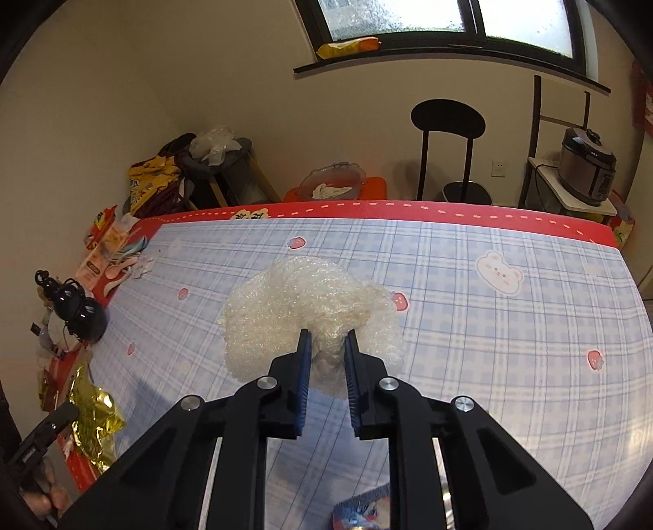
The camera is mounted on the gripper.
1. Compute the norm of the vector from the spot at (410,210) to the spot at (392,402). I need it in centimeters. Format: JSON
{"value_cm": 34.2}
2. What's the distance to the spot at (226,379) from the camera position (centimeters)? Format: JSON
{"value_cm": 27.4}
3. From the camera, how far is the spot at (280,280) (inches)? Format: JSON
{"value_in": 5.7}
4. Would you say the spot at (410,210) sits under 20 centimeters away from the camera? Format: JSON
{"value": false}
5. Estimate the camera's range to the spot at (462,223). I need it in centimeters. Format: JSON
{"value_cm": 31.8}
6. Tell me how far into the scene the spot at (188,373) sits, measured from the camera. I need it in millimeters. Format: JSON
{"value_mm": 292}
